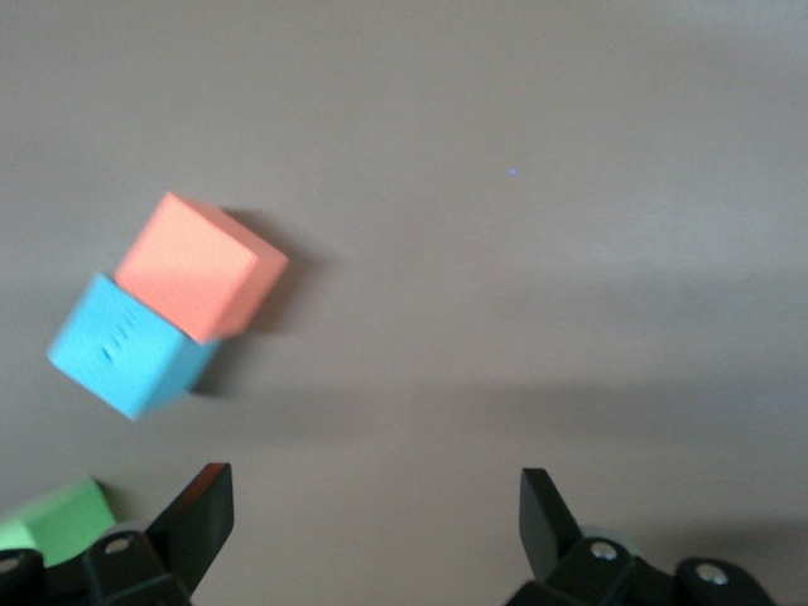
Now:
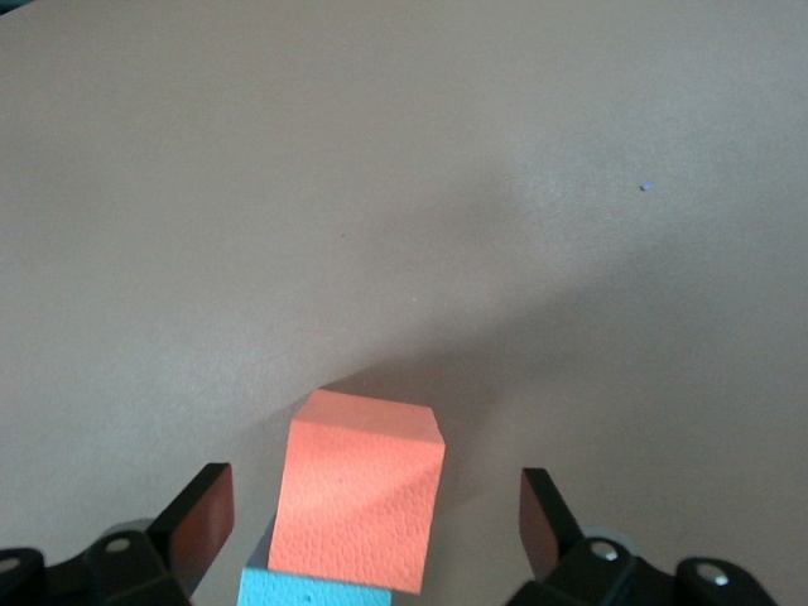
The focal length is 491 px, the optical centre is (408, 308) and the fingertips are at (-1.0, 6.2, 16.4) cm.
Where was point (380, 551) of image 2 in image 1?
[190, 308]
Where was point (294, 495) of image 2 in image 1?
[151, 245]
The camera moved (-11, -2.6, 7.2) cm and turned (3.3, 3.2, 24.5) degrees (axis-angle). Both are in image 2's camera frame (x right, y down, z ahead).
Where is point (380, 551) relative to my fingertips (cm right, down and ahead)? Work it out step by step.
Same point in image 1: (190, 308)
Lens distortion: small
With the camera's turn undone = (190, 308) rotated by (-3.3, -3.2, -24.5) degrees = (182, 435)
Shift in x = 182 - 380 = -198 px
Pixels from centre = 182 - 408 = -226 px
Depth = (focal length · move right - pixels from centre · move ahead) / shift = (491 · (-11) - (-226) · 7.2) / (-198) = (-5401 - (-1627.2)) / (-198) = -3773.8 / (-198) = 19.1 cm
Right of the camera = (x - centre x) · depth / focal length = (380 - 408) · 19.1 / 491 = -1.1 cm
Down from the camera = (y - centre y) · depth / focal length = (551 - 308) · 19.1 / 491 = 9.5 cm
From the fingertips = (right, down, depth) - fingertips = (-1.1, 9.5, 19.1) - (-1.0, 6.2, 16.4) = (-0.1, 3.3, 2.7) cm
Would the fingertips close on that exact spot? no
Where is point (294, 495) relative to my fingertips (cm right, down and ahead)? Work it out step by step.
Same point in image 1: (151, 245)
Lens distortion: small
With the camera's turn undone = (151, 245) rotated by (-3.3, -3.2, -24.5) degrees = (118, 393)
Shift in x = 118 - 294 = -176 px
Pixels from centre = 118 - 408 = -290 px
Depth = (focal length · move right - pixels from centre · move ahead) / shift = (491 · (-11) - (-290) · 7.2) / (-176) = (-5401 - (-2088)) / (-176) = -3313 / (-176) = 18.8 cm
Right of the camera = (x - centre x) · depth / focal length = (294 - 408) · 18.8 / 491 = -4.4 cm
Down from the camera = (y - centre y) · depth / focal length = (495 - 308) · 18.8 / 491 = 7.2 cm
From the fingertips = (right, down, depth) - fingertips = (-4.4, 7.2, 18.8) - (-1.0, 6.2, 16.4) = (-3.4, 1.0, 2.4) cm
Would the fingertips close on that exact spot? no
